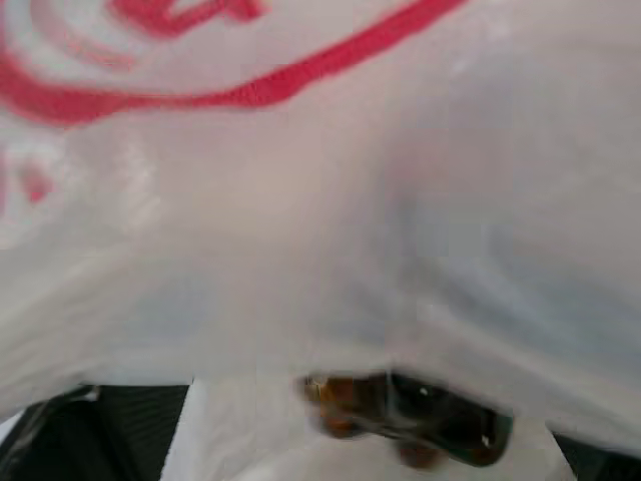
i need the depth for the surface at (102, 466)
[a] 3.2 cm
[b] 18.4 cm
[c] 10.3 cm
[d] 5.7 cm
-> [d] 5.7 cm
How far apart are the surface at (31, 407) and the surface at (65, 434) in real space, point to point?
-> 0.7 cm
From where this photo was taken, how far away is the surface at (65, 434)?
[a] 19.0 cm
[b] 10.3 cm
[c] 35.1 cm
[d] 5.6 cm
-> [d] 5.6 cm
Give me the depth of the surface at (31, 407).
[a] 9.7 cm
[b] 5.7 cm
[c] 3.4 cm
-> [b] 5.7 cm
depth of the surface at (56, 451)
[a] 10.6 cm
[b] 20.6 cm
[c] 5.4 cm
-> [c] 5.4 cm
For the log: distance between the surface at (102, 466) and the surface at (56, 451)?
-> 0.7 cm
